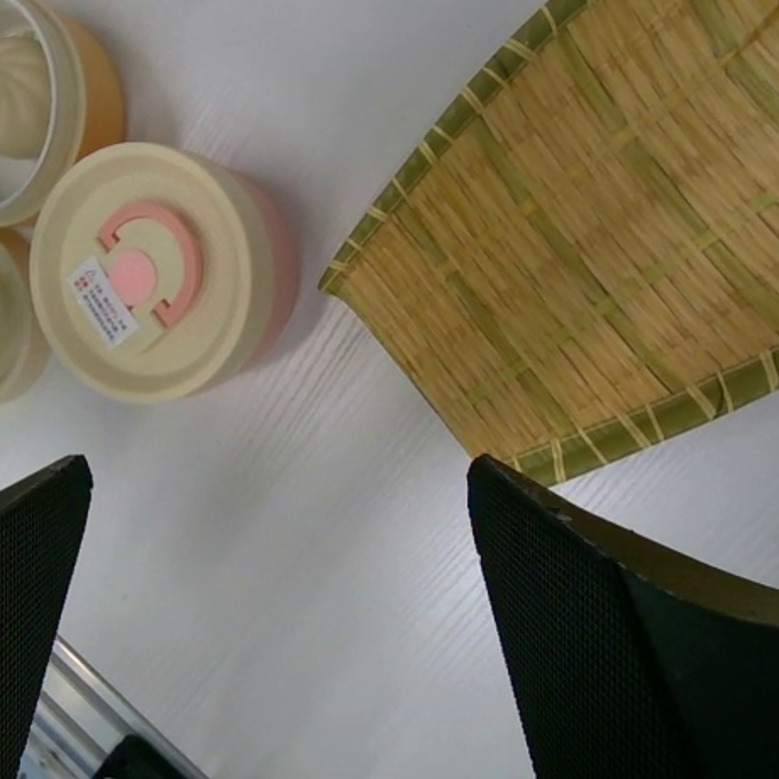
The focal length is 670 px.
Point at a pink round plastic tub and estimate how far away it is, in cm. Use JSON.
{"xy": [271, 254], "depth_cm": 29.4}
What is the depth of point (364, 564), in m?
0.347
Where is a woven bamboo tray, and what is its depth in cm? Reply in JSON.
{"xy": [630, 220], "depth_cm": 27.6}
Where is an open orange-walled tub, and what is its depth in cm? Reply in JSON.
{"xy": [90, 104], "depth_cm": 32.1}
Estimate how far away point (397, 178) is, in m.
0.279
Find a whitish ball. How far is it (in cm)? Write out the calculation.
Location: (5, 71)
Edges: (5, 36), (5, 154)
Apparent size = 154 − 36 = 118 px
Actual size ≈ 5.4 cm
Depth = focal length × actual size ÷ apparent size = 670 × 5.4 ÷ 118 = 30.7 cm
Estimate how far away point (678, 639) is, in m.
0.070
